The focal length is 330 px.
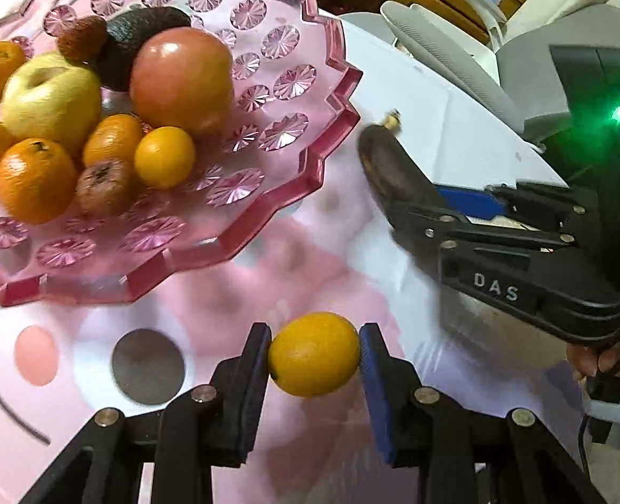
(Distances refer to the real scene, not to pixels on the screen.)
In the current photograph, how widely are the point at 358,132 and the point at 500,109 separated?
22.8 centimetres

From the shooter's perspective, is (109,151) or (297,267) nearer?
(109,151)

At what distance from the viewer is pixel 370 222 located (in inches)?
8.37

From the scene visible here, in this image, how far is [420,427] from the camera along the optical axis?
0.067 m

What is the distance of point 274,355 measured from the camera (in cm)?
10.5

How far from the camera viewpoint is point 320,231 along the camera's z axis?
200 millimetres

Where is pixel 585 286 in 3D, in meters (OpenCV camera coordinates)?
(0.092, 0.011, 0.080)

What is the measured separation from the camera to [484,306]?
22.0cm

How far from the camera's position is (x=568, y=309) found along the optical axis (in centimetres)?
8.2

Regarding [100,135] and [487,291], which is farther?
[100,135]

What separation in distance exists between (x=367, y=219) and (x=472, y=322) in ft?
0.351

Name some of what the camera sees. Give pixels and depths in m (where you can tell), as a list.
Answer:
- banana [392, 167]: 0.186 m
- red apple [182, 80]: 0.139 m
- avocado [142, 31]: 0.150 m
- yellow apple [51, 100]: 0.114 m
- pink glass platter [227, 231]
- small orange citrus fruit [315, 354]: 0.103 m

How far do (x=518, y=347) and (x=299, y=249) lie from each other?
195 mm

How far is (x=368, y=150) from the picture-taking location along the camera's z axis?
197 millimetres

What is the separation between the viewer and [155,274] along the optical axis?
0.324 feet

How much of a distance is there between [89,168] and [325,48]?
145 mm

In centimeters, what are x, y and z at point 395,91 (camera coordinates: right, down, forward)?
(7.9, -14.8, 27.0)

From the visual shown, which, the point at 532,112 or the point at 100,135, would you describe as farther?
the point at 532,112
